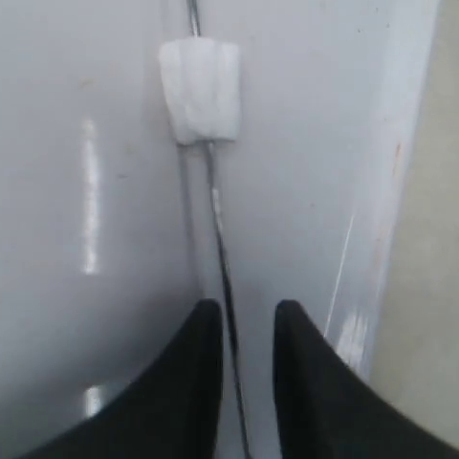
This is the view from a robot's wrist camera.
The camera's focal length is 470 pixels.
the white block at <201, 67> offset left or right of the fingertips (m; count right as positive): -0.014
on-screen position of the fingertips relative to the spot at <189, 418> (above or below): above
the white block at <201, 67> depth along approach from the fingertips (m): 0.034
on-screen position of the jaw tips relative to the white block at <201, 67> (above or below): below
